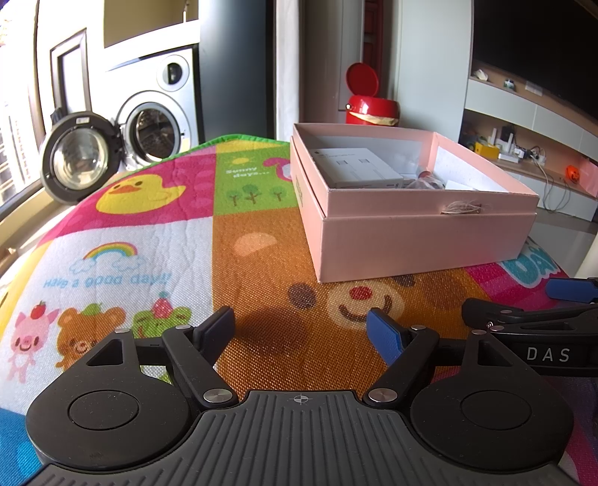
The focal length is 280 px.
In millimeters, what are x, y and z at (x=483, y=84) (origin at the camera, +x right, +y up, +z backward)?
(1105, 973, -1199)

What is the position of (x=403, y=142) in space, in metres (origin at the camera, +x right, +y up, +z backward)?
(0.136, 0.136, -0.331)

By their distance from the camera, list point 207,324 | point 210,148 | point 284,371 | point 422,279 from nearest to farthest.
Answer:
point 207,324, point 284,371, point 422,279, point 210,148

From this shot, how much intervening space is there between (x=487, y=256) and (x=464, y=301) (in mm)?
59

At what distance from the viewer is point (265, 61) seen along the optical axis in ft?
3.238

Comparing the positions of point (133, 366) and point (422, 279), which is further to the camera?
point (422, 279)

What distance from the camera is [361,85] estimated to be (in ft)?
3.923

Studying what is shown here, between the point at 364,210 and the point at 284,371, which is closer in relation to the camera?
the point at 284,371

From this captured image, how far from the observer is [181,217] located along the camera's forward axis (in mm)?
262

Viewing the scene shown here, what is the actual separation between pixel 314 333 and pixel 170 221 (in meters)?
0.183

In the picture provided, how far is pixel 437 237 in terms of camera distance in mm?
178

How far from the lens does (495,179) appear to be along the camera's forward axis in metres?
0.227

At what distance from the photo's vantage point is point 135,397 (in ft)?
0.177

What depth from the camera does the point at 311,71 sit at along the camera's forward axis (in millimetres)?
1189

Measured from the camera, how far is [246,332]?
0.511 ft

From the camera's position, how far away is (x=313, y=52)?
1.128 m

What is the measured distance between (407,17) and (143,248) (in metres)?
1.702

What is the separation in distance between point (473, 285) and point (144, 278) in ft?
0.828

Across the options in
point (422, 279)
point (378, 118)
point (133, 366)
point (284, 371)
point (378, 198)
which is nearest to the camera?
point (133, 366)

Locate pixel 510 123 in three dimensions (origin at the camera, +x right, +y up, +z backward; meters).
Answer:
(1.594, 0.920, -1.507)

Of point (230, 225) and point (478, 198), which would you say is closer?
point (478, 198)

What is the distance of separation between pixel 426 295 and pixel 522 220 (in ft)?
0.378

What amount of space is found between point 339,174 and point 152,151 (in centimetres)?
150.7
